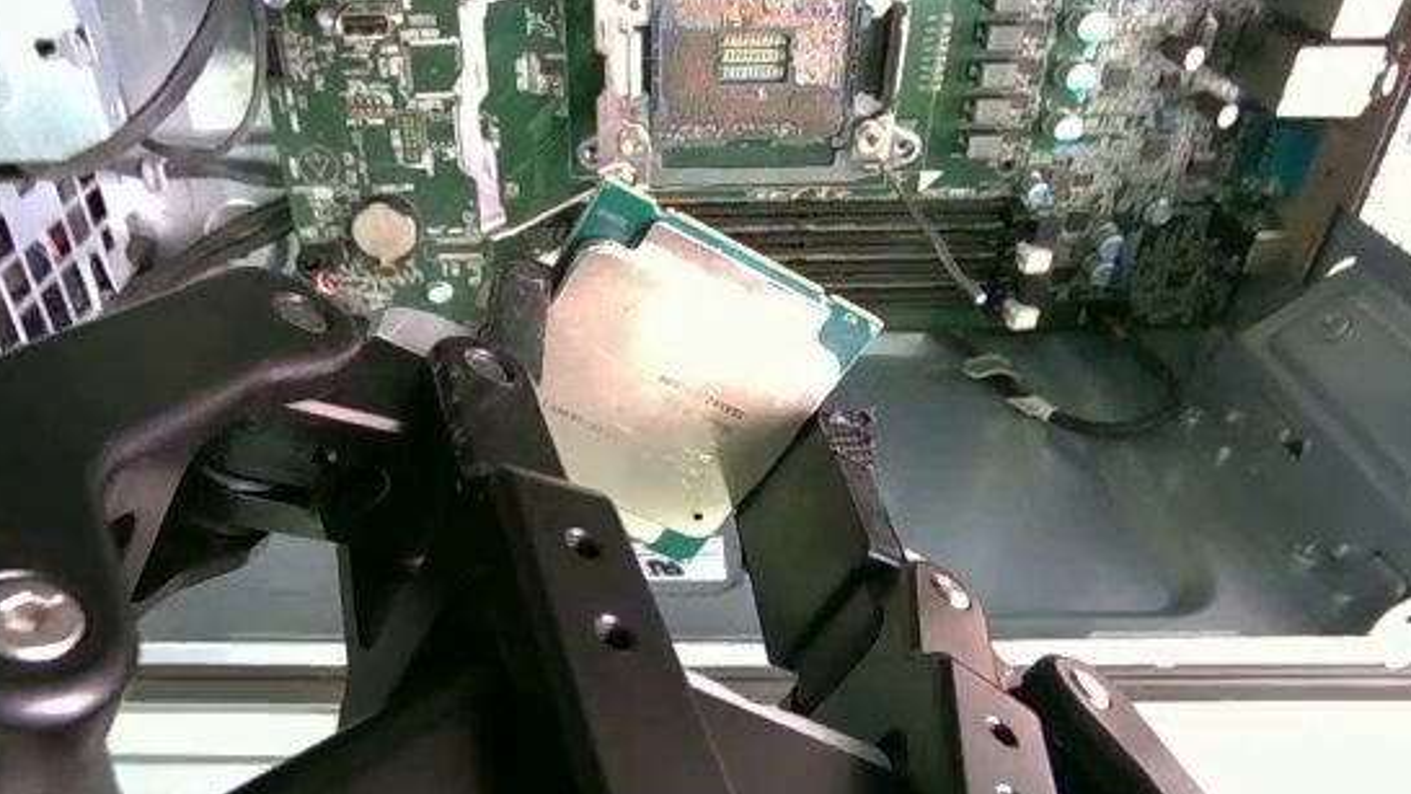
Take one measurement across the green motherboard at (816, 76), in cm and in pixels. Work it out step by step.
True size ≈ 30.1 cm
Opposite edges: (275, 76), (1383, 76)
Size in pixels = 1383 - 275 = 1108 px
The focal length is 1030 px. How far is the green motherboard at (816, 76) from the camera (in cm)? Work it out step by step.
Distance = focal length · true size / size in pixels = 1030 · 30.1 / 1108 = 28.0 cm
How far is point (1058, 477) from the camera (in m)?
0.29
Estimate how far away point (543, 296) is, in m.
0.14
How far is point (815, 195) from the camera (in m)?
0.32
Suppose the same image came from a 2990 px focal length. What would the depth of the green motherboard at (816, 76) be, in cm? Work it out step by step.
Distance = focal length · true size / size in pixels = 2990 · 30.1 / 1108 = 81.2 cm
